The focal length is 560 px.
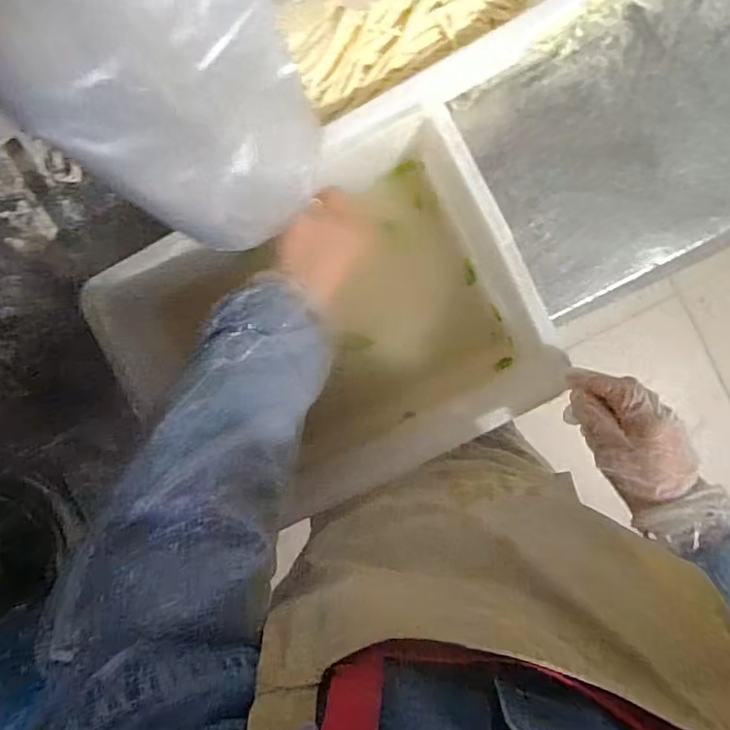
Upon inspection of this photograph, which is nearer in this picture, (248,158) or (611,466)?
(248,158)

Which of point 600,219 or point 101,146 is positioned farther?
point 600,219

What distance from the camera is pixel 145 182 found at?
30.5cm

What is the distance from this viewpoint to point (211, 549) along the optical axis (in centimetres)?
28.0

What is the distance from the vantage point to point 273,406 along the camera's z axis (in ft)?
1.188

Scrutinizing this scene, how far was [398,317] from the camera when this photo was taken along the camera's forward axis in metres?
0.567

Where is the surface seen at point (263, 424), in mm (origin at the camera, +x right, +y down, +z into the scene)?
(-63, 37, 348)

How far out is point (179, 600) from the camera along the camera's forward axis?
0.846 feet

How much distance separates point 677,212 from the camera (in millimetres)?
547

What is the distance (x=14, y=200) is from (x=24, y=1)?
46.3cm

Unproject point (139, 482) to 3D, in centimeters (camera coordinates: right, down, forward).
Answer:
(-11.7, 6.1, 29.1)

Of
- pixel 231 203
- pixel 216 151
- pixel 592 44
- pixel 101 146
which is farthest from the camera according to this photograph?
pixel 592 44

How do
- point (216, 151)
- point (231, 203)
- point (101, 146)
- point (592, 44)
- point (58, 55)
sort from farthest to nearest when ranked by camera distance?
point (592, 44) > point (231, 203) > point (216, 151) > point (101, 146) > point (58, 55)

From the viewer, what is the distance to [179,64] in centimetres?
27.0

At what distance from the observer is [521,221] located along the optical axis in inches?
21.97

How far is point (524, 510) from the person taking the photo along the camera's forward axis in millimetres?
418

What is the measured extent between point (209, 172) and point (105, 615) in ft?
0.789

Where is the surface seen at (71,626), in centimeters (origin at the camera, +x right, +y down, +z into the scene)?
(-13.2, 11.8, 25.3)

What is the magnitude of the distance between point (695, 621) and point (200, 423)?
0.920 feet

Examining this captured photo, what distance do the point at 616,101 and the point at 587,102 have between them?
27mm

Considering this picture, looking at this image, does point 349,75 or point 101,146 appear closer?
point 101,146

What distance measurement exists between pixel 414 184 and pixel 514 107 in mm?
120

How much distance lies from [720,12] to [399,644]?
1.998 ft
